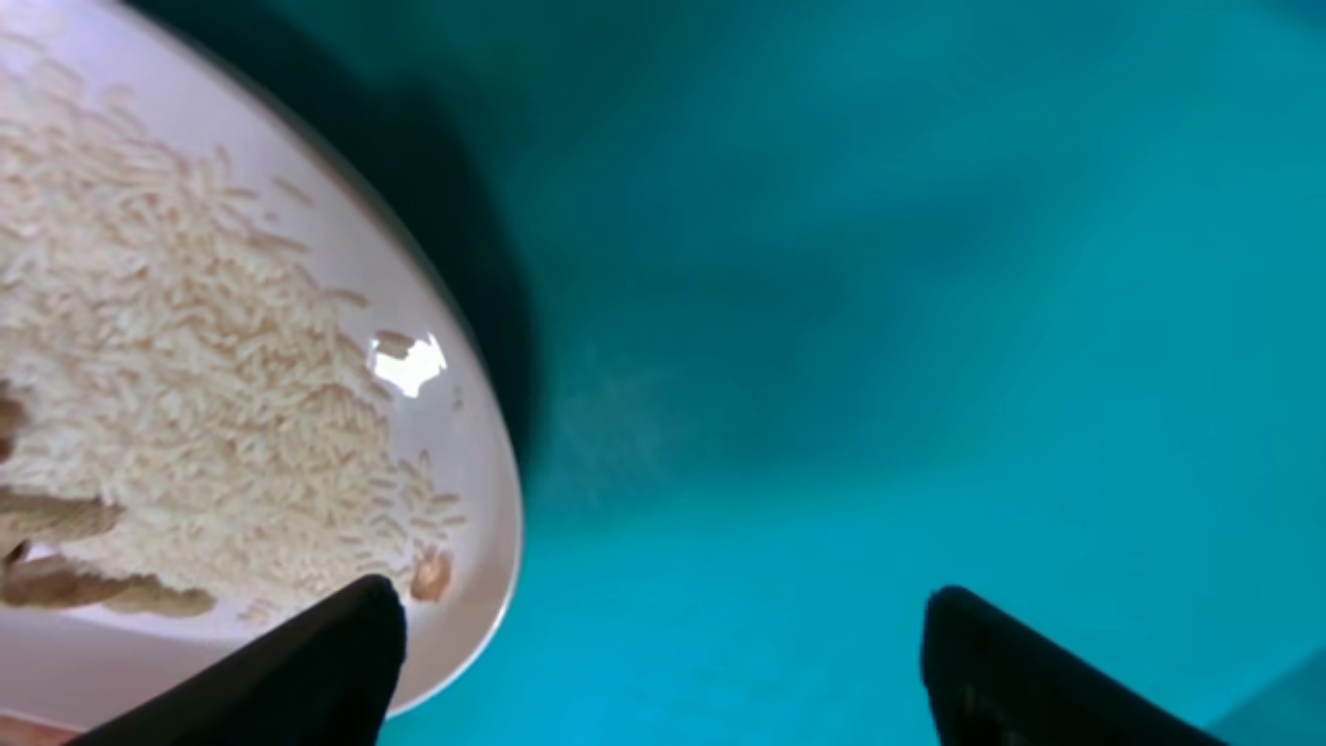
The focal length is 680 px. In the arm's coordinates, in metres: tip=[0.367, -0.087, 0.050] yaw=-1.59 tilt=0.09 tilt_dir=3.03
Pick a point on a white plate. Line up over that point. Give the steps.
White plate: at (90, 662)
Going straight down, the gripper lands at: (662, 409)
Gap right in the image ≈ -0.150 m
Gap up in the image ≈ -0.080 m
Image right, in the arm's axes = (cos(yaw), sin(yaw)) = (cos(-1.59), sin(-1.59)) = (-0.019, -1.000)
Image up, in the arm's axes = (-sin(yaw), cos(yaw)) = (1.000, -0.019)
Move = gap right × image right + gap up × image up = -0.150 × (-0.019, -1.000) + (-0.080) × (1.000, -0.019) = (-0.077, 0.152) m
Target = tip + move = (0.367, -0.087) + (-0.077, 0.152) = (0.290, 0.065) m
Length of the move = √((-0.077)² + 0.152²) = 0.170 m
Lined up already (within 0.02 m)? 0.170 ≥ 0.02, so no
